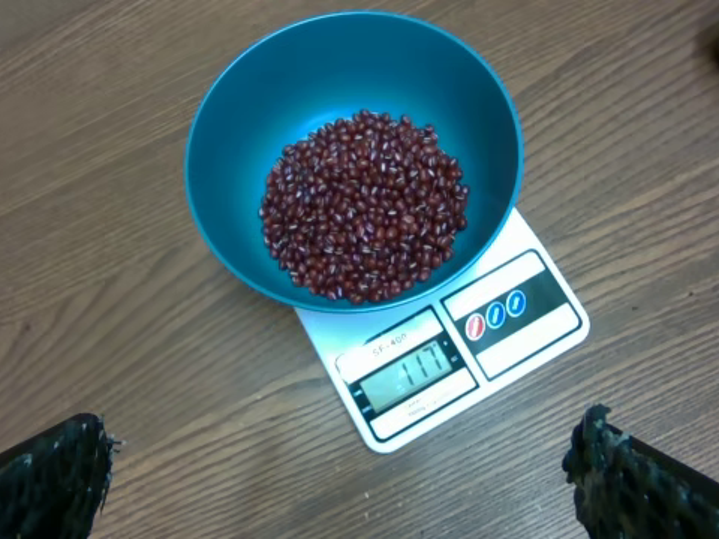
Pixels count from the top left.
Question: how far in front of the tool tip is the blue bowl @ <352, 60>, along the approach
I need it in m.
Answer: approx. 0.242 m

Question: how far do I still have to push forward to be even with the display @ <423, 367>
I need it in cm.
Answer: approx. 16.3 cm

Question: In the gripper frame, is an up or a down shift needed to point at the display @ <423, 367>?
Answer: down

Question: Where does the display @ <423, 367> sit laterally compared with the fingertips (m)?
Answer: 0.046 m right

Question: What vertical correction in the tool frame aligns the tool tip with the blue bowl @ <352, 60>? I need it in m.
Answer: 0.057 m up

